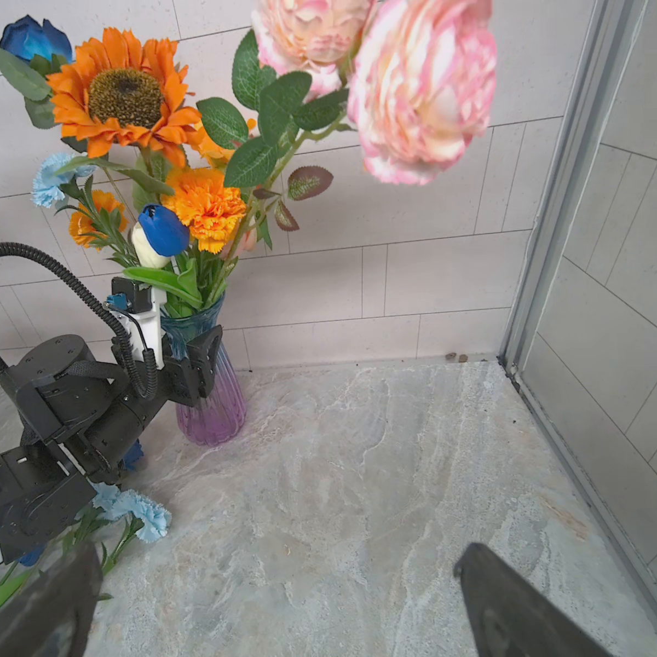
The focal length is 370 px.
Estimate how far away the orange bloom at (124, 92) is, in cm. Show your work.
Actual span ~ 7.8 cm
Opposite edges: (119, 143), (131, 32)
Apparent span = sqrt((131 - 119)**2 + (143 - 32)**2) = 112 px
Distance from the camera = focal length * actual span / apparent span = 370 * 7.8 / 112 = 25.8 cm
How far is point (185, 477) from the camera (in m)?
0.52
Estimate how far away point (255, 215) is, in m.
0.33
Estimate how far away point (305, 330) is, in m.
0.65
